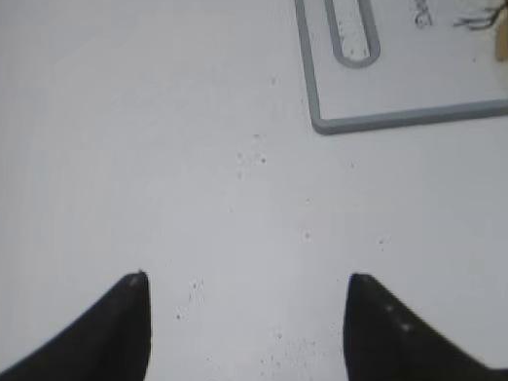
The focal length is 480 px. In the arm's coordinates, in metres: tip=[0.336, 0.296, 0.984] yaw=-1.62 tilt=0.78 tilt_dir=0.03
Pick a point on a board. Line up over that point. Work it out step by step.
Board: at (411, 113)
Going straight down, the gripper lands at: (266, 364)
Gap right in the image ≈ 0.122 m
Gap up in the image ≈ 0.193 m
Image right, in the arm's axes = (cos(yaw), sin(yaw)) = (cos(-1.62), sin(-1.62)) = (-0.049, -0.999)
Image up, in the arm's axes = (-sin(yaw), cos(yaw)) = (0.999, -0.049)
Move = gap right × image right + gap up × image up = 0.122 × (-0.049, -0.999) + 0.193 × (0.999, -0.049) = (0.187, -0.131) m
New position = tip + move = (0.336, 0.296) + (0.187, -0.131) = (0.523, 0.165) m
Length of the move = √(0.187² + (-0.131)²) = 0.228 m
Lined up before the move (within 0.02 m)? 0.228 ≥ 0.02, so no
